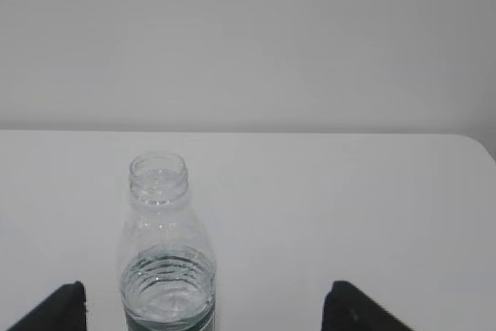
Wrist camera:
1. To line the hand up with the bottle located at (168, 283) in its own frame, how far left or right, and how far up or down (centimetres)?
It's 1.6 centimeters left and 7.0 centimeters down in the gripper's frame.
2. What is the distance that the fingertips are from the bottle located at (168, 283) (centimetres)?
It's 12.9 centimeters.
